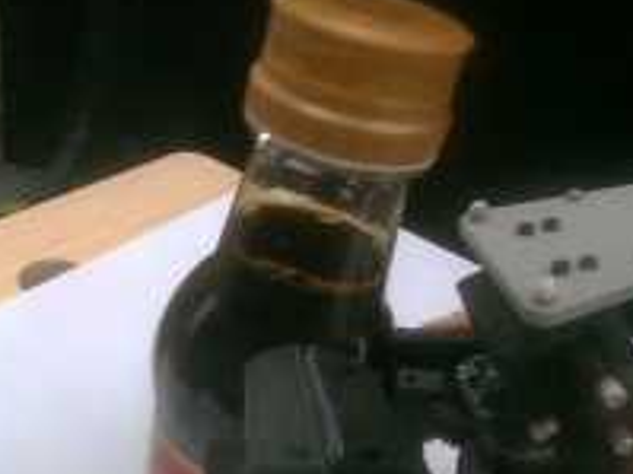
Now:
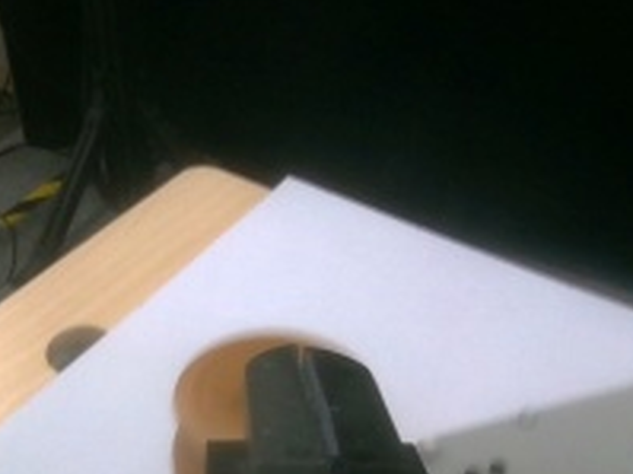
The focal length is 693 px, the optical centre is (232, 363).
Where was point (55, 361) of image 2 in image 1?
[24, 282]
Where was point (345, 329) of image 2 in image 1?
hidden
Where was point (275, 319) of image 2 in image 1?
hidden
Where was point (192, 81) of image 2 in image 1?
[179, 116]
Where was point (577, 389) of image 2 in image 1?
hidden
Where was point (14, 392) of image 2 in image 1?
out of view
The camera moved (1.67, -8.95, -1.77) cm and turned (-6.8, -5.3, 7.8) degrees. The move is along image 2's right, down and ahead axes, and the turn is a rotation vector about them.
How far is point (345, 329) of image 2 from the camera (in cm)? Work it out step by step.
Same point in image 1: hidden, so can't triangulate
Depth by eye ~ 49.0 cm
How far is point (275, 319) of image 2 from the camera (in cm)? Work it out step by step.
Same point in image 1: hidden, so can't triangulate
Depth by eye ~ 49.4 cm
